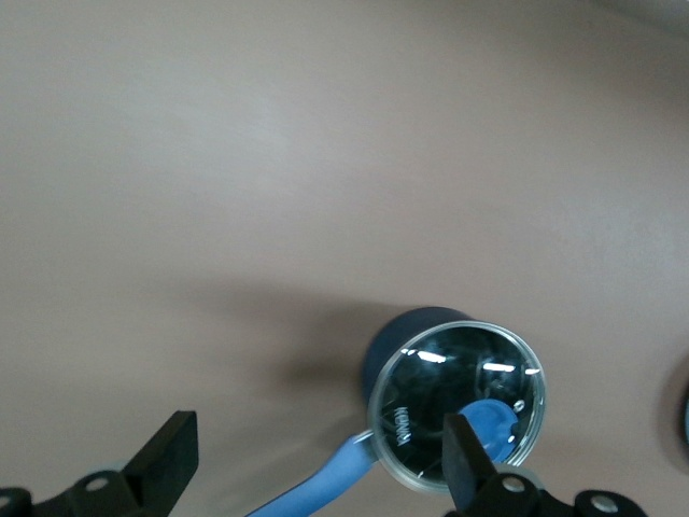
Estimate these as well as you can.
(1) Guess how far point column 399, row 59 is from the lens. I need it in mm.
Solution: 422 mm
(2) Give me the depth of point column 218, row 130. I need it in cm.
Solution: 40.6 cm
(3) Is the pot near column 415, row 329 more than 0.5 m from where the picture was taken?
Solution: no
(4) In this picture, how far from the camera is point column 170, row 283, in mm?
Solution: 418 mm
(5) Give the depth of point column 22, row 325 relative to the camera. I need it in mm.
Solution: 403 mm
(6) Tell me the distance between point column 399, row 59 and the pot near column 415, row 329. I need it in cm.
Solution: 27.0 cm
